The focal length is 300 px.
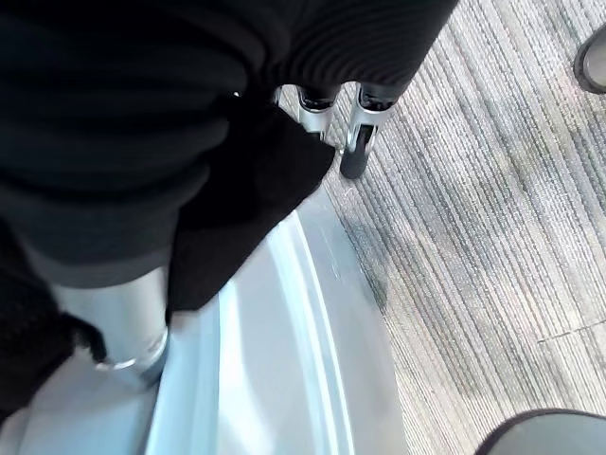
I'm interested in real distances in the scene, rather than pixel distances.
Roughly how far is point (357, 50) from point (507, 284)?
373mm

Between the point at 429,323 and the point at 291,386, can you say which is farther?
the point at 429,323

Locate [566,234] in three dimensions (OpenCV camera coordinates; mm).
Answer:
(297, -7, 319)

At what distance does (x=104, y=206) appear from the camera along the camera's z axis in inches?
2.04

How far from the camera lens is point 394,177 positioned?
1.140ft

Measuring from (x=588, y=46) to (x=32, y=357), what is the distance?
0.456m

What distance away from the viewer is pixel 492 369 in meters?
0.375

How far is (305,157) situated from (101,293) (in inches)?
2.71

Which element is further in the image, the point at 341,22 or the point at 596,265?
the point at 596,265

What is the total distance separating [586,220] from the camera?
311mm

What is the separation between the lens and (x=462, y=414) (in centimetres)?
39.6

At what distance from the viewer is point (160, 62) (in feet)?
0.144

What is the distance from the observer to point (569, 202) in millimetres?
311

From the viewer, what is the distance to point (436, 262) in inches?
14.10

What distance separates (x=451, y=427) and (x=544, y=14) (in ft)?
1.595

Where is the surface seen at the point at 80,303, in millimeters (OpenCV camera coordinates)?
(-45, 13, 65)

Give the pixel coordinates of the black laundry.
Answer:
[251, 191]

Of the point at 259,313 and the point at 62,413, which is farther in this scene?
the point at 259,313
